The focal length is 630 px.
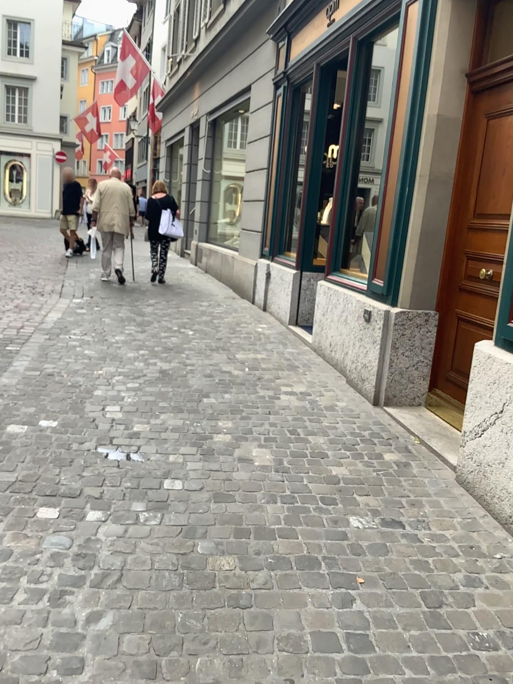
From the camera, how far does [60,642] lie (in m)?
1.86

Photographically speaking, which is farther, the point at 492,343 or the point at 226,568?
the point at 492,343

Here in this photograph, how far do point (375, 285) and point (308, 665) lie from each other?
2.96 m

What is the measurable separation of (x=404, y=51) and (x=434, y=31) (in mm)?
290

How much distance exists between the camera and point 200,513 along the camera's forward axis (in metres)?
2.66

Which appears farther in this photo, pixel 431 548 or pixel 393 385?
pixel 393 385

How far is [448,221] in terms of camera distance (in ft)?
13.2

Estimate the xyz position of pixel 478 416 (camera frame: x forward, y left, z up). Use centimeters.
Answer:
(300, -106, -36)

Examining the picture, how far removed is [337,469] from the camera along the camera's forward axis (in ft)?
10.6

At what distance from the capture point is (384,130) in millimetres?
4359

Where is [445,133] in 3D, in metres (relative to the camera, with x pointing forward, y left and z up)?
(3.93, -1.20, 1.32)

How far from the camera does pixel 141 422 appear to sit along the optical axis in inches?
142

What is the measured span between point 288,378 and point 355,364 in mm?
516

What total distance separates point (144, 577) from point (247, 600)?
37 centimetres

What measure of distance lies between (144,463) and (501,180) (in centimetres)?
252

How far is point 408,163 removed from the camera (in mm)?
4085

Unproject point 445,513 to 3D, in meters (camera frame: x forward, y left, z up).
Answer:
(2.82, -0.85, -0.77)

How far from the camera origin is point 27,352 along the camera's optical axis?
483 cm

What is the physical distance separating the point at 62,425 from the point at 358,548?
180 cm

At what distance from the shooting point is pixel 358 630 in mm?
2014

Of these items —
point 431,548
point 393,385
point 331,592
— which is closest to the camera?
point 331,592

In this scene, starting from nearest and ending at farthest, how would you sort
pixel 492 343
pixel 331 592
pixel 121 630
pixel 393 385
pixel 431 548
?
1. pixel 121 630
2. pixel 331 592
3. pixel 431 548
4. pixel 492 343
5. pixel 393 385
